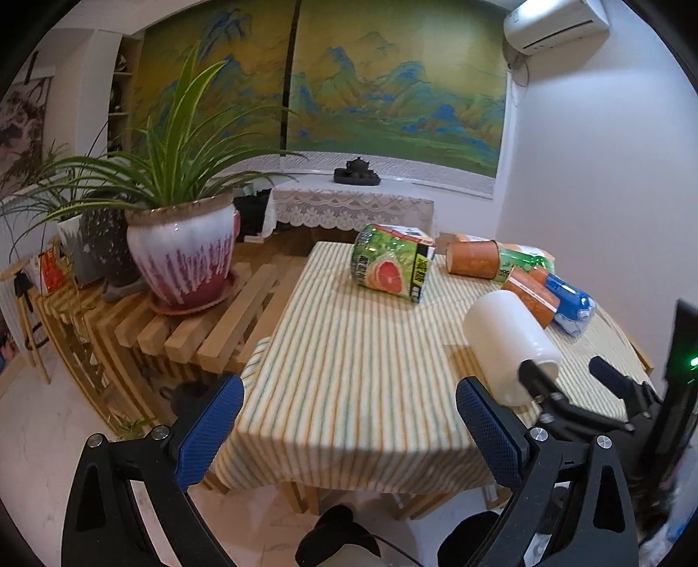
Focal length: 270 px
**Question:** Between the red-and-white glazed pot @ column 183, row 253 and the point at column 478, row 130, which is nearer the lens?
A: the point at column 478, row 130
B: the red-and-white glazed pot @ column 183, row 253
**Answer:** B

**Question:** What's the depth of the slatted wooden stand @ column 188, row 332 in this frame?
A: 0.183 metres
B: 0.292 metres
**Answer:** B

**Question:** What's the camera's distance to the point at column 284, row 455?
A: 0.180 metres
B: 0.064 metres
C: 0.107 metres
D: 0.303 metres
**Answer:** A

**Question:** What's the camera depth reading for the point at column 415, row 388?
A: 1.046 metres
B: 0.486 metres
C: 0.225 metres
D: 0.105 metres
**Answer:** C

**Question:** Which is closest to the camera between the point at column 210, row 94 and the point at column 443, row 357?
A: the point at column 210, row 94
B: the point at column 443, row 357
**Answer:** B

**Question:** In the actual world, the red-and-white glazed pot @ column 183, row 253 is how far from the point at column 478, row 130?
A: 2.714 metres
B: 1.912 metres
**Answer:** B

